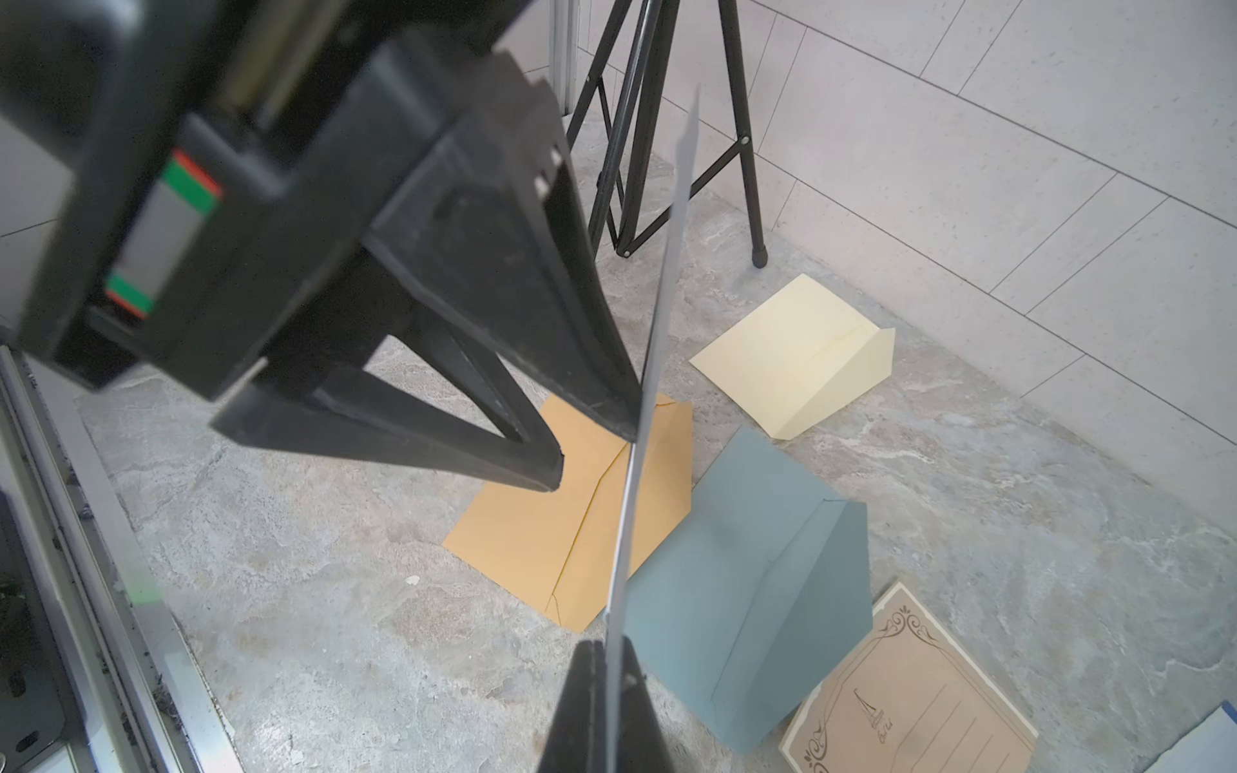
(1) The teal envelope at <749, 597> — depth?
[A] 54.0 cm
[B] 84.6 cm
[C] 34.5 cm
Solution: [C] 34.5 cm
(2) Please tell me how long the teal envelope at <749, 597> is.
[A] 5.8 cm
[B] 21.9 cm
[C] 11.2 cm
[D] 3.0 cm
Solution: [B] 21.9 cm
